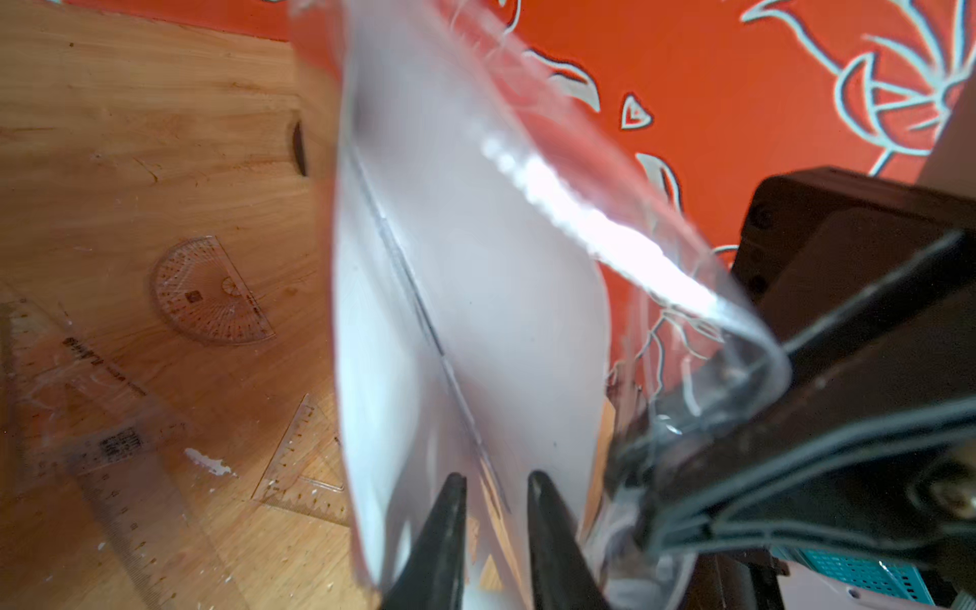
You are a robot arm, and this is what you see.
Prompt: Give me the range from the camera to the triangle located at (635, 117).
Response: It's about 0.431 m away.

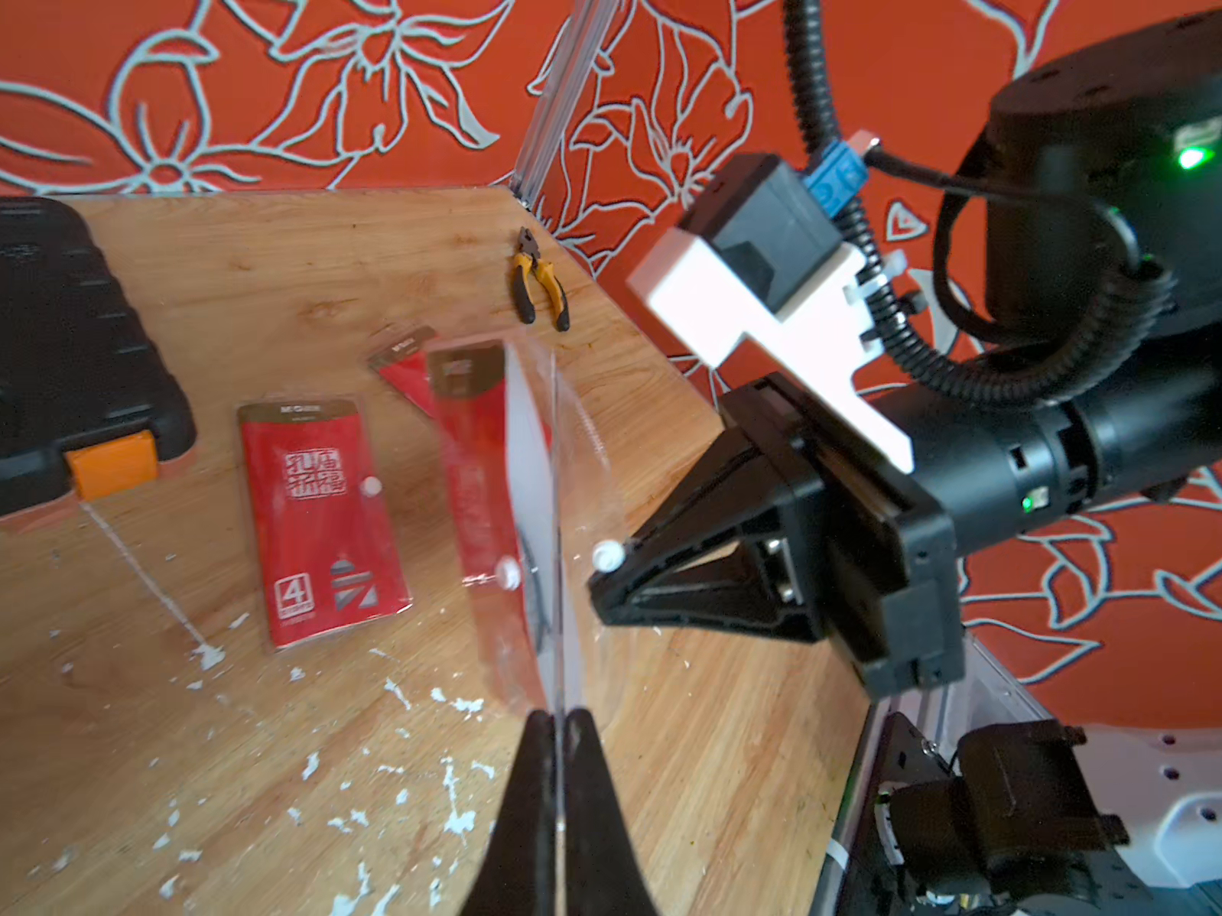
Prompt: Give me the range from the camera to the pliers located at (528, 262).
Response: It's about 0.607 m away.

